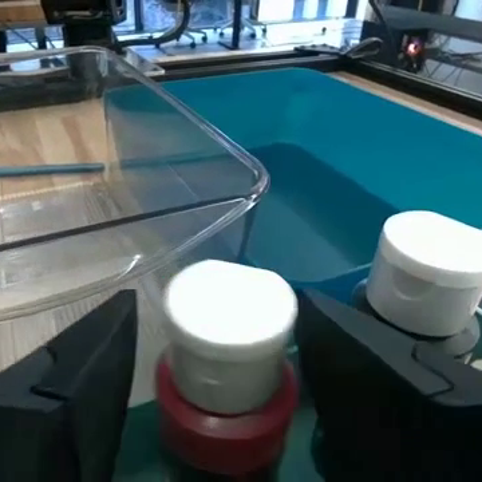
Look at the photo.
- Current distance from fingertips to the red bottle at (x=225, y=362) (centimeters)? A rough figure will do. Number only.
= 3
